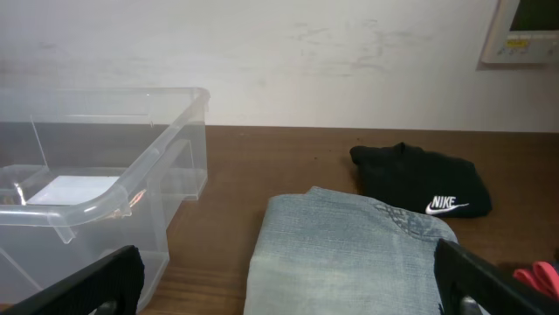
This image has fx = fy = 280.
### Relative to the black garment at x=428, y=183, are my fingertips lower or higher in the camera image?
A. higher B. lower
B.

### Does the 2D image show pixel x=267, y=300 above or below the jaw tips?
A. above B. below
B.

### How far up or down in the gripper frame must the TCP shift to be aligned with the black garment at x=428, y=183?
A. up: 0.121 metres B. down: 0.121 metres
B.

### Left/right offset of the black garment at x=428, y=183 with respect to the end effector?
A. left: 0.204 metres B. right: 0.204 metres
B.

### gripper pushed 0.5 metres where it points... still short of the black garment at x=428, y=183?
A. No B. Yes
A.

